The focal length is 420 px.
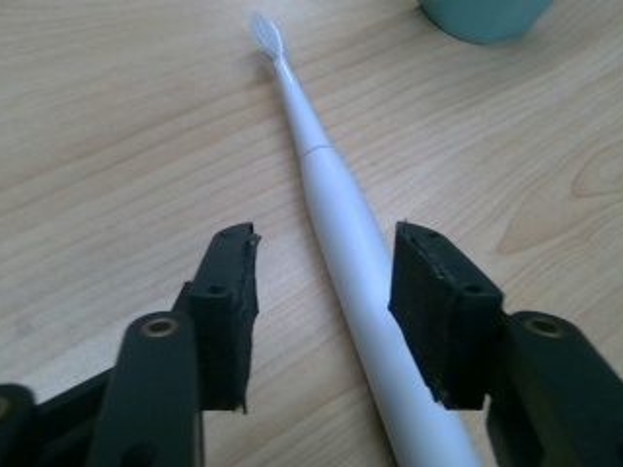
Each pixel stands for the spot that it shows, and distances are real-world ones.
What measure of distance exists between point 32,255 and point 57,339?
0.04m

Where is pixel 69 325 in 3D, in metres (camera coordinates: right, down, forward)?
(-0.089, 0.034, 0.148)

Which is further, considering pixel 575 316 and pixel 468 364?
pixel 575 316

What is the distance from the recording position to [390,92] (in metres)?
0.22

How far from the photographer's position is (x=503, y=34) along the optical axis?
242 mm

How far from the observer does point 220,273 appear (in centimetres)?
7.9

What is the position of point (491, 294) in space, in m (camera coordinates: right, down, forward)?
(0.030, 0.010, 0.074)

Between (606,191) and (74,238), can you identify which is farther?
(606,191)

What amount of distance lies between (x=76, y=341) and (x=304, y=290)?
3.44 inches

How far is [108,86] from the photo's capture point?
0.627 feet

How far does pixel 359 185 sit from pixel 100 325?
0.12 meters

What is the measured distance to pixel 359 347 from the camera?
157 millimetres

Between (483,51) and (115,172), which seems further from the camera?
(483,51)

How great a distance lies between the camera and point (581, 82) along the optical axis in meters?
0.25

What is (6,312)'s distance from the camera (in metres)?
0.15

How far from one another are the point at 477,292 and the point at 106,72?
0.20m

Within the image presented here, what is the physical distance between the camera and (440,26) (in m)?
0.24

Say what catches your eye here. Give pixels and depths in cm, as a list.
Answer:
- toothbrush (345,222): 16.7 cm
